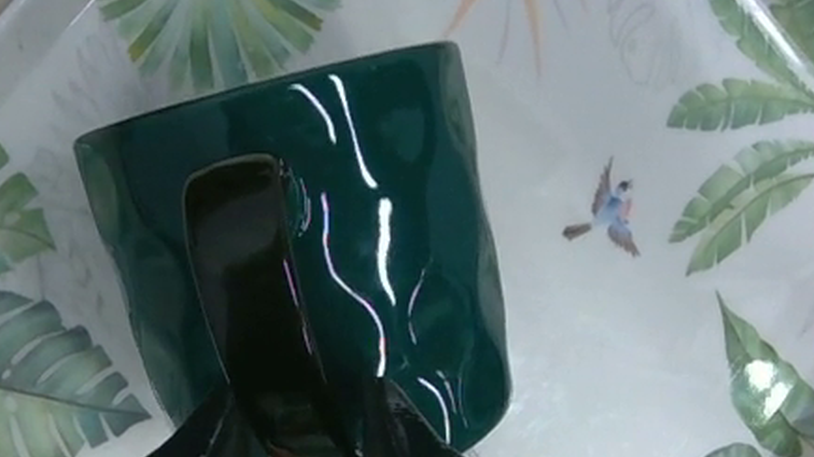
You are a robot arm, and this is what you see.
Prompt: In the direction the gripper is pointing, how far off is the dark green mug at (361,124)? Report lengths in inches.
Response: Around 1.4 inches

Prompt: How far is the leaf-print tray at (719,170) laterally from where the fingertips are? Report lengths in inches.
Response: Right 5.7 inches

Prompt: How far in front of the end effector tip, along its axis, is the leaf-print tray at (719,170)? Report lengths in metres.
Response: Around 0.134 metres

